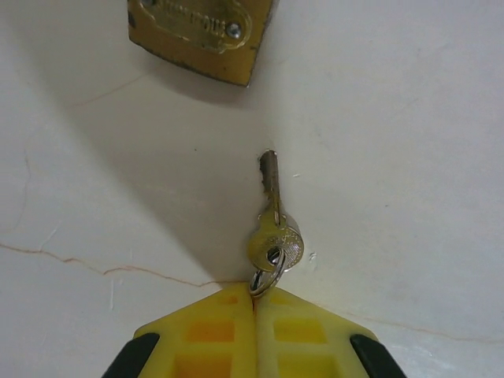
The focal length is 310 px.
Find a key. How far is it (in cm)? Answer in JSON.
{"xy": [277, 234], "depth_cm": 8.4}
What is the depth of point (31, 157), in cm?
9.0
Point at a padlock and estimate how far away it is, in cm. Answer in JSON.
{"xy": [209, 37], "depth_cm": 6.1}
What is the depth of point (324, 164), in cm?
8.0
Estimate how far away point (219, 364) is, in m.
0.06
